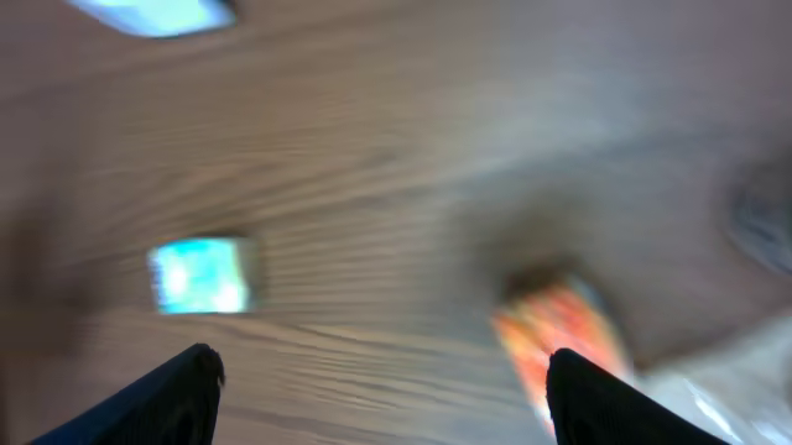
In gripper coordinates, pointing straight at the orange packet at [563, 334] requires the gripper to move down.
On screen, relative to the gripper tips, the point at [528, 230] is higher.
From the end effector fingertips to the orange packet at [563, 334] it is 5.7 inches.
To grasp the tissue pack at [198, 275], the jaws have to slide left.
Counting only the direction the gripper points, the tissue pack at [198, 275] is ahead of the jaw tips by 6.7 inches.
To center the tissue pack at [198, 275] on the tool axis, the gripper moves 5.5 inches left and 3.3 inches down.
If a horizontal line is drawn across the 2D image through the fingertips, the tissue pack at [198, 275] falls above it.
